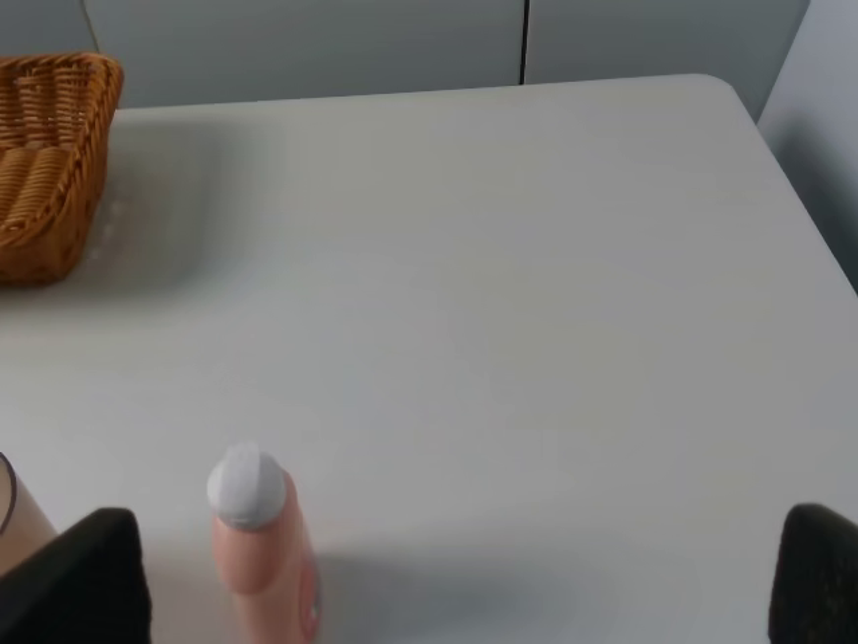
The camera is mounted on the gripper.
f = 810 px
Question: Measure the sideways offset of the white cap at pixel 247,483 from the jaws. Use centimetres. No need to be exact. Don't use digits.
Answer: Seven centimetres to the left.

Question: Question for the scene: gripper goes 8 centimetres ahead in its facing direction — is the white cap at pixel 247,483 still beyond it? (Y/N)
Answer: Y.

